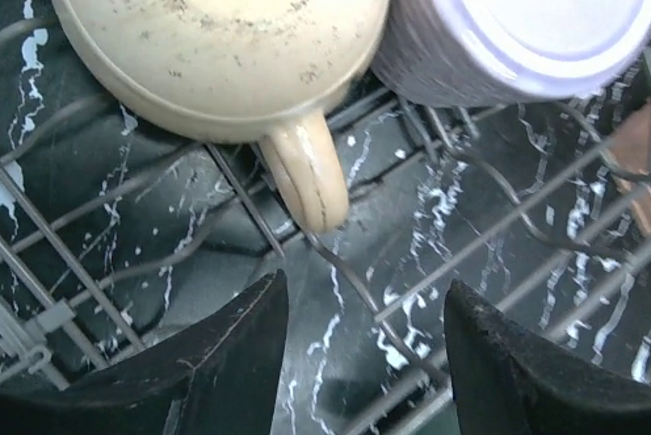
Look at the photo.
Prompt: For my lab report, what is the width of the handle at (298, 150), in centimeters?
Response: Around 2.2 cm

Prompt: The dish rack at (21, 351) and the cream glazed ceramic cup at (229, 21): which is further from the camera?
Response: The dish rack

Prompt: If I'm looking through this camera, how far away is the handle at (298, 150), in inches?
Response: Around 6.3 in

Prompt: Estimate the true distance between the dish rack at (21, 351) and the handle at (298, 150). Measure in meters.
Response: Around 0.131 m

